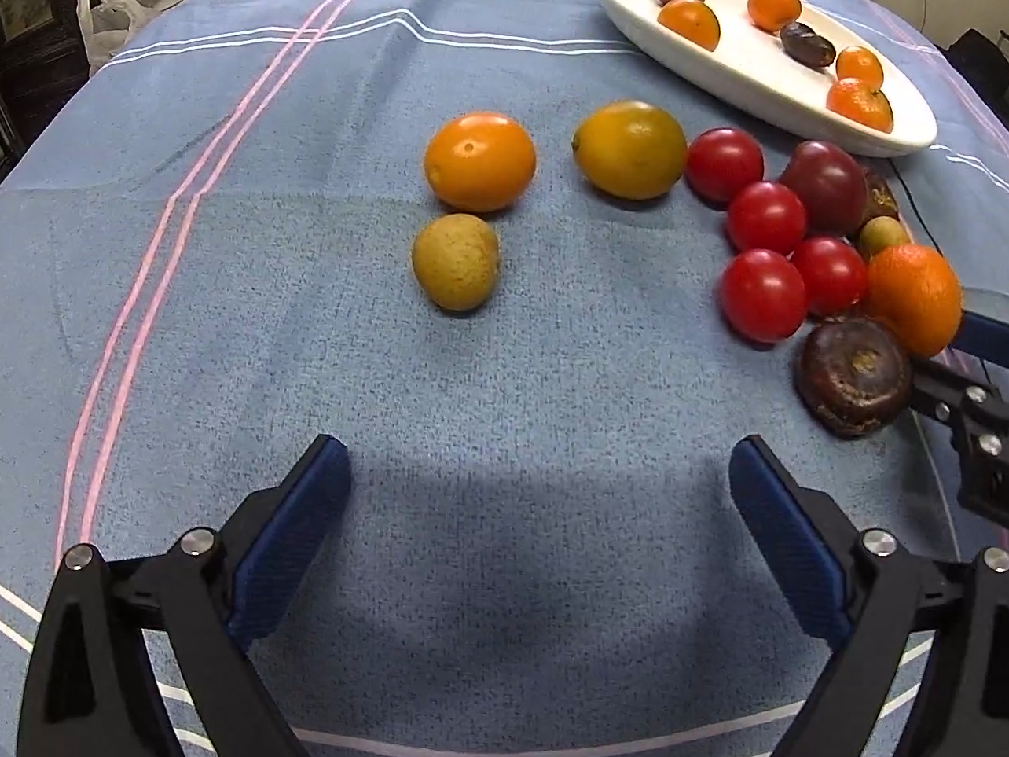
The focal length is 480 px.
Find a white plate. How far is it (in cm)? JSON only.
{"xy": [773, 99], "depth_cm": 18.8}
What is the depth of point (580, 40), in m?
0.253
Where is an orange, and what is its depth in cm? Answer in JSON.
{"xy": [481, 159], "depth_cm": 14.4}
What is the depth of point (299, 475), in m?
0.089
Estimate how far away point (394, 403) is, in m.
0.123
